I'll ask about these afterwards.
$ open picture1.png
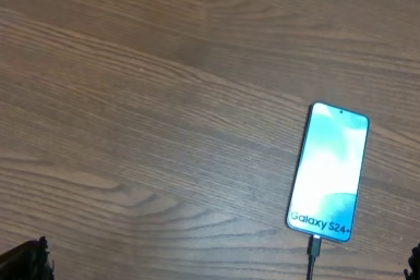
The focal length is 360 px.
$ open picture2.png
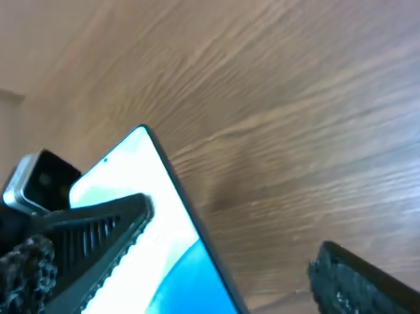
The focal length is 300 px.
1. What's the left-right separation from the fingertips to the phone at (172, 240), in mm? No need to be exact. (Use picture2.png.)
8 mm left
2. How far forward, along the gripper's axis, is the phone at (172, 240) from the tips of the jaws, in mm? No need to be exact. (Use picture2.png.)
34 mm
